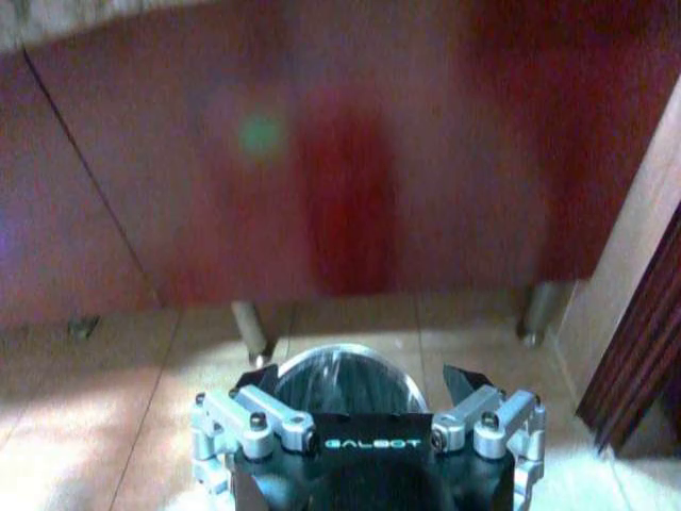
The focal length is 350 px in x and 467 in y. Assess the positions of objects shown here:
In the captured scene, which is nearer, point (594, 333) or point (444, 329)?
point (594, 333)

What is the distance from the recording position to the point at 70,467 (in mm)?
724

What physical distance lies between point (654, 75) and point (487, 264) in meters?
0.26

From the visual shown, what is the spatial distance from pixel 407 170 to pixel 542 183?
18.5 centimetres

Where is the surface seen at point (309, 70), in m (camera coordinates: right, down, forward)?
(-0.040, -0.164, 0.398)

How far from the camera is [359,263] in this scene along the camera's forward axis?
558mm

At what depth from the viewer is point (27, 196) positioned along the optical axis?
0.51 metres

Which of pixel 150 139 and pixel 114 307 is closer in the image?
pixel 150 139

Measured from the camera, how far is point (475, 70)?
1.285 feet

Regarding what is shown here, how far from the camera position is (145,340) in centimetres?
88.5

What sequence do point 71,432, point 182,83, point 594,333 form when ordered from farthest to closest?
1. point 71,432
2. point 594,333
3. point 182,83

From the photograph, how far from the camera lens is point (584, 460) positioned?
612mm

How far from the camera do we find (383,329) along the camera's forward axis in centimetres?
82.0

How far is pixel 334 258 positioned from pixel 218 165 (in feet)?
0.65

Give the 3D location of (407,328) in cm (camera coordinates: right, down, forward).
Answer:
(14.8, 11.8, 81.4)

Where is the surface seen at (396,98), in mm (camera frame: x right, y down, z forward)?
(62, -145, 411)

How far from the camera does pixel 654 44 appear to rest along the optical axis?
1.217ft

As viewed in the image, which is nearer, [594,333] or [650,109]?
[650,109]

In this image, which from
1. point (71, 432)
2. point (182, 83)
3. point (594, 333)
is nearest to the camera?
point (182, 83)

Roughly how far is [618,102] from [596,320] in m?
0.29

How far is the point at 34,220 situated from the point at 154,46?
33.2 cm

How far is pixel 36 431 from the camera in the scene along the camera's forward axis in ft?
2.56

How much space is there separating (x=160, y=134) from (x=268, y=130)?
143 mm
